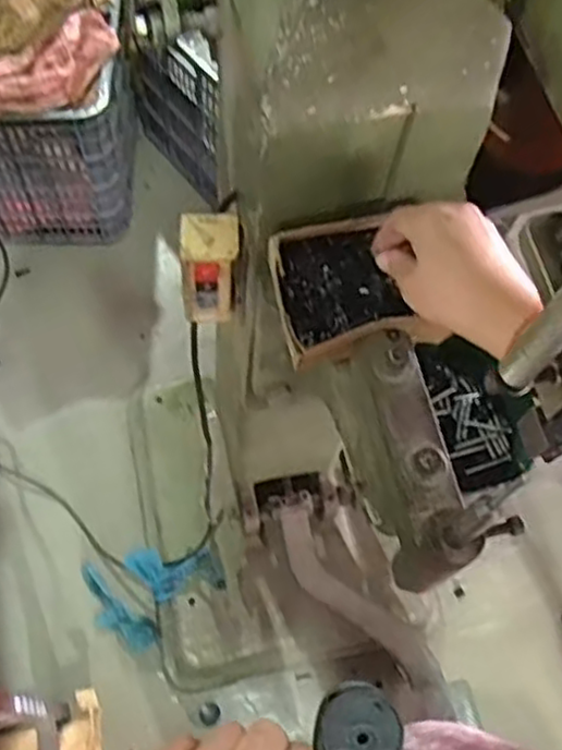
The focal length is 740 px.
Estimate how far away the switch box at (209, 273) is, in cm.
66.0
